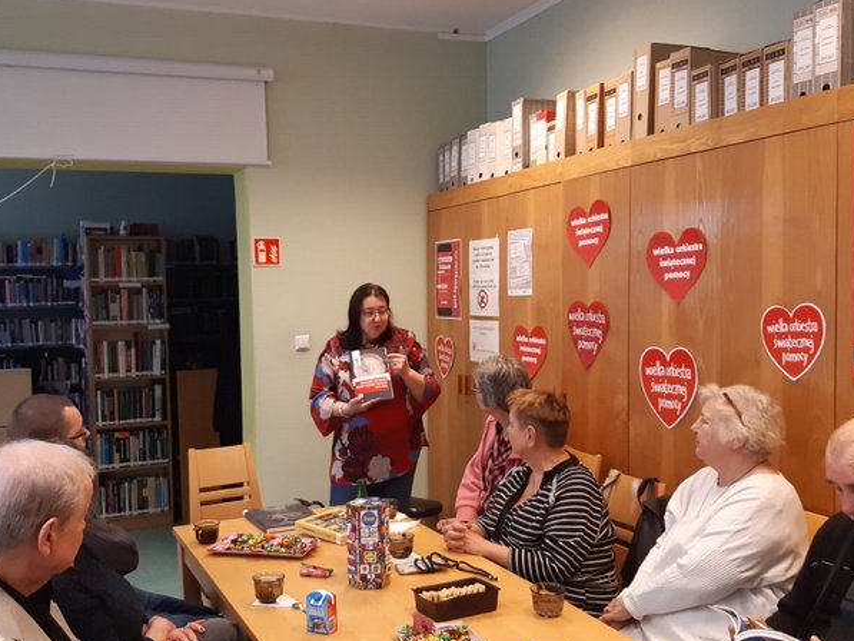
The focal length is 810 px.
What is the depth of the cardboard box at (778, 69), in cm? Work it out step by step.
Edges: (777, 42), (775, 104)
Actual size ≈ 20.1 cm
Apparent size = √((777 − 775)² + (104 − 42)²) = 62 px
Depth = focal length × actual size / apparent size = 810 × 20.1 / 62 = 262.6 cm
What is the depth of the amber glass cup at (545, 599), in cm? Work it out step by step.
Edges: (531, 600), (565, 600)
Actual size ≈ 8.6 cm
Apparent size = 565 − 531 = 34 px
Depth = focal length × actual size / apparent size = 810 × 8.6 / 34 = 204.9 cm
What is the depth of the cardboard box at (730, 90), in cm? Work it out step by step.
Edges: (729, 59), (729, 115)
Actual size ≈ 19.7 cm
Apparent size = 115 − 59 = 56 px
Depth = focal length × actual size / apparent size = 810 × 19.7 / 56 = 284.9 cm
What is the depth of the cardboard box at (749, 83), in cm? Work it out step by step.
Edges: (751, 51), (751, 109)
Actual size ≈ 19.7 cm
Apparent size = 109 − 51 = 58 px
Depth = focal length × actual size / apparent size = 810 × 19.7 / 58 = 275.1 cm
